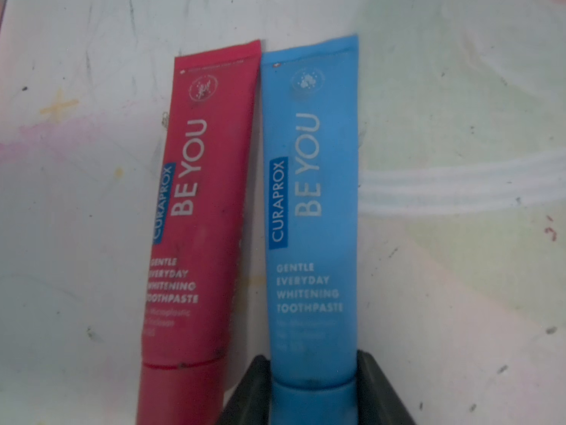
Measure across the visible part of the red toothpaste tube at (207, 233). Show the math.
Actual span ≈ 3.4 cm
Edge pixels: (154, 227), (241, 237)
Span in the image = √((241 - 154)² + (237 - 227)²) = 88 px
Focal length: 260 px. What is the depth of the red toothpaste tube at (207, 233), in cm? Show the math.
Distance = focal length · actual span / span in the image = 260 · 3.4 / 88 = 10.0 cm
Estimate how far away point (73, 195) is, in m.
0.13
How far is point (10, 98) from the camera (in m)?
0.14
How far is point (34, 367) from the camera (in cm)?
11.9
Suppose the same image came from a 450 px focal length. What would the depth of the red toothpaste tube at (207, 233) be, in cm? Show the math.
Distance = focal length · actual span / span in the image = 450 · 3.4 / 88 = 17.4 cm
